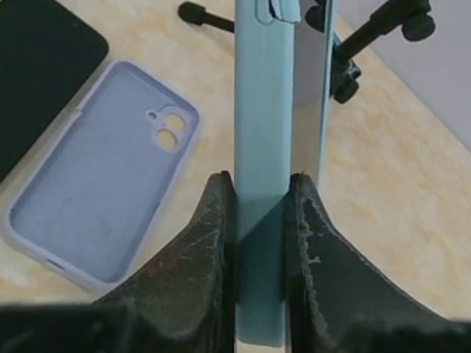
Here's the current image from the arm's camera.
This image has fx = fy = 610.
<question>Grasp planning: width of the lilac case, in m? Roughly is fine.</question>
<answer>0.08</answer>
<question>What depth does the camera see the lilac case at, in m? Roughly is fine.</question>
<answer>0.35</answer>
